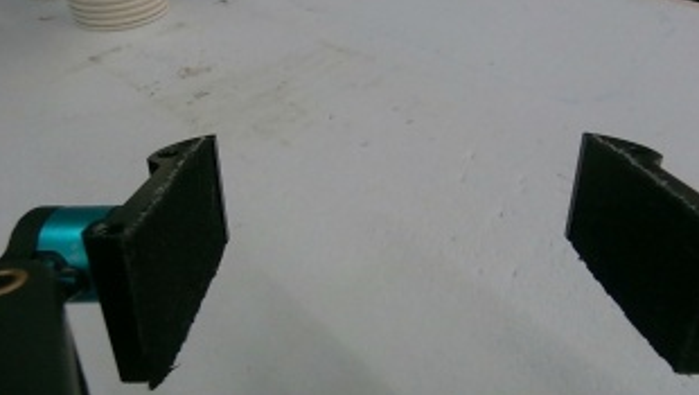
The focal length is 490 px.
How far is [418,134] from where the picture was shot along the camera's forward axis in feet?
0.87

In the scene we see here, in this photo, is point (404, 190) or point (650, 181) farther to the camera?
point (404, 190)

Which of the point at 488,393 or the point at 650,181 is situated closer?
the point at 650,181

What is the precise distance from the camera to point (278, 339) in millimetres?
178

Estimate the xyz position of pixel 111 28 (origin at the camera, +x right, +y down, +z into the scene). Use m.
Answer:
(-0.177, -0.126, 0.366)

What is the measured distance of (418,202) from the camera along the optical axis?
227mm

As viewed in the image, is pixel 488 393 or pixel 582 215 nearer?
pixel 582 215

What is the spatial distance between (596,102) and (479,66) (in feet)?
0.25

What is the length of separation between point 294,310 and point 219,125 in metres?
0.13

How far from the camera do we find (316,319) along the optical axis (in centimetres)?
18.4

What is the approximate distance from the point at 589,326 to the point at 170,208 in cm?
15.7

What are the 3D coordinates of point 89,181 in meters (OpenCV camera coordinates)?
(-0.128, -0.008, 0.242)

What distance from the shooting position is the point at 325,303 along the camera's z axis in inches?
7.41

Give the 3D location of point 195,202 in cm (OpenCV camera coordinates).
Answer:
(-3.1, 0.1, 10.0)

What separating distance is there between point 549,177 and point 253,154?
5.87 inches

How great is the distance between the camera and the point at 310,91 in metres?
0.30

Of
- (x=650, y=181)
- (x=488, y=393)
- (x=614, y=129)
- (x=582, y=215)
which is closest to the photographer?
(x=650, y=181)

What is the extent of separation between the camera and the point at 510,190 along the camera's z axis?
0.23 meters

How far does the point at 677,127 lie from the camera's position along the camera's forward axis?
26.6cm

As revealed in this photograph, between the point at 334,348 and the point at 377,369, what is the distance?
0.02m

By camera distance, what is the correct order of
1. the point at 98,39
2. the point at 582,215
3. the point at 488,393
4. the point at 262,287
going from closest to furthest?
the point at 582,215 < the point at 488,393 < the point at 262,287 < the point at 98,39

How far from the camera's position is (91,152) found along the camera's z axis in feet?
0.85

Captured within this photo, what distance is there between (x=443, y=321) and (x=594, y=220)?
0.09 meters
